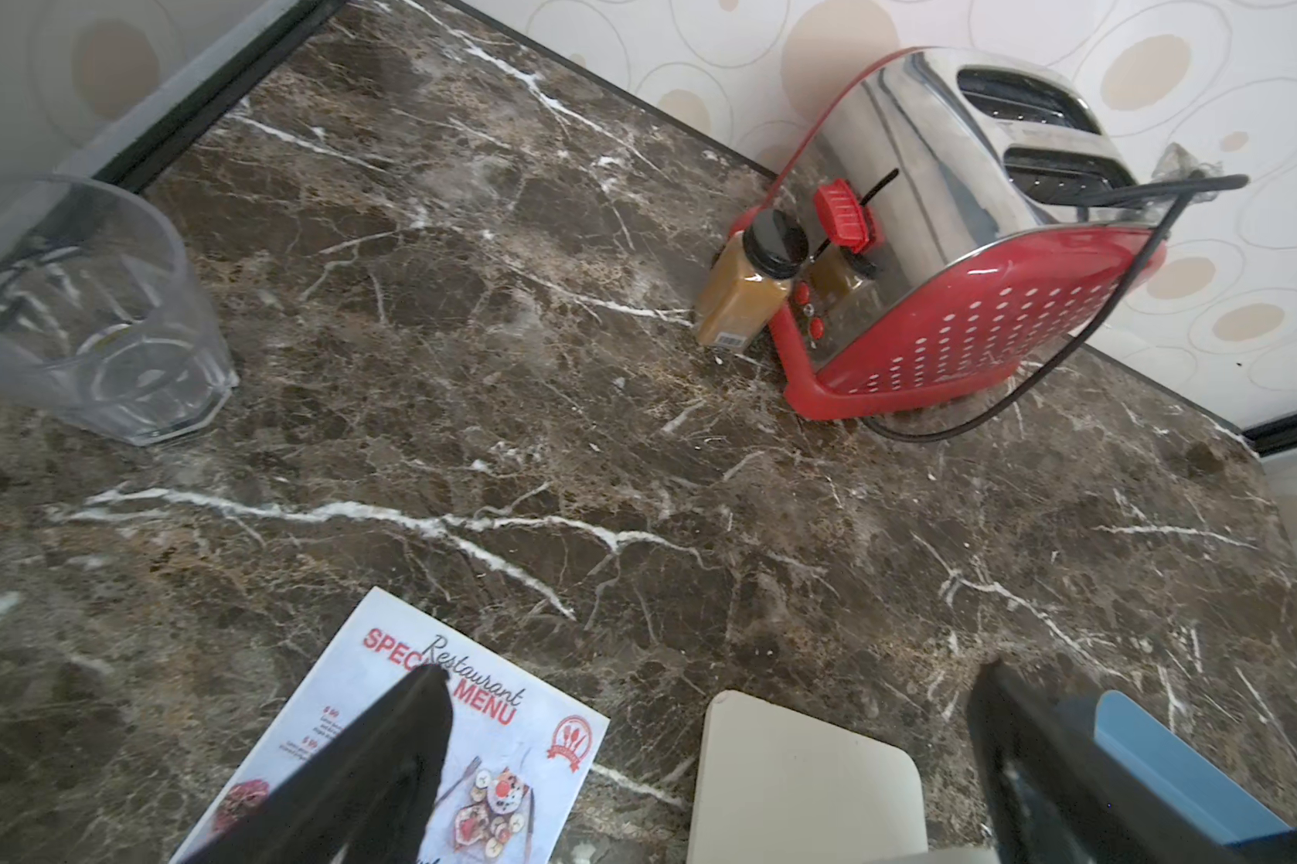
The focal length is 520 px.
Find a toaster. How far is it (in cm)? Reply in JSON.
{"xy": [920, 178], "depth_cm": 30.3}
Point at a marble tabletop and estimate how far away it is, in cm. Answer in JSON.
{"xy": [533, 435], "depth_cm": 32.8}
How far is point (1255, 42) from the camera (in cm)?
40.2
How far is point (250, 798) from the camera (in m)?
0.22
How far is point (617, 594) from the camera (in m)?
0.31
